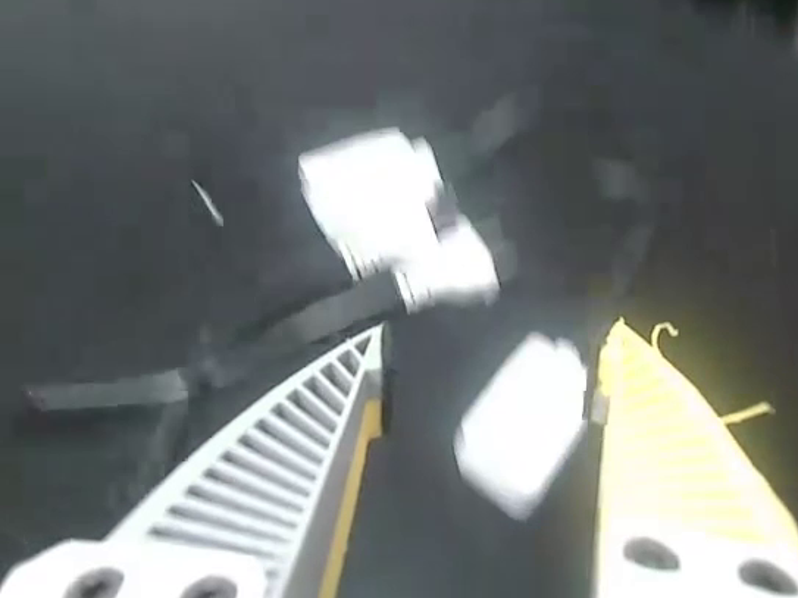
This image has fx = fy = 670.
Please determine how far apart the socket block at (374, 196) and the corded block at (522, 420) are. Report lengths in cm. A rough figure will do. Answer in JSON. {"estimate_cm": 12}
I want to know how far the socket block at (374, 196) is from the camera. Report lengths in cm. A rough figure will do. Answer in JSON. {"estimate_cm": 29}
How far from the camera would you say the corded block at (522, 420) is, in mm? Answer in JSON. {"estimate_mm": 243}
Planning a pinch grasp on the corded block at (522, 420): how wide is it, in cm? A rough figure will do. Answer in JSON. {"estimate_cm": 4}
